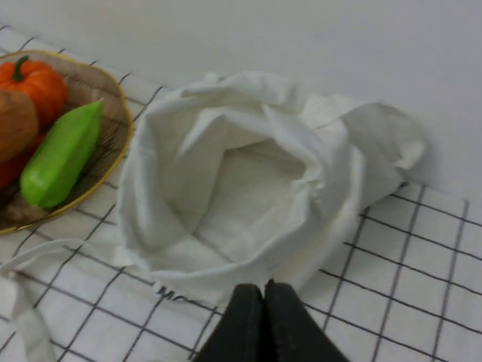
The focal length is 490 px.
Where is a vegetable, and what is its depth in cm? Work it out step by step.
Position in the image: (51, 174)
Edges: (44, 139), (84, 164)
Apparent span = √((84 - 44)² + (164 - 139)²) = 47 px
Real span ≈ 4.3 cm
Depth = focal length · real span / apparent span = 490 · 4.3 / 47 = 44.8 cm
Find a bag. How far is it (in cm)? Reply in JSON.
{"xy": [262, 161], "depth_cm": 51.6}
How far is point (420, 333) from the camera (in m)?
0.439
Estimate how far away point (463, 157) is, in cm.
46.1
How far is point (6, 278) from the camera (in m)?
0.429
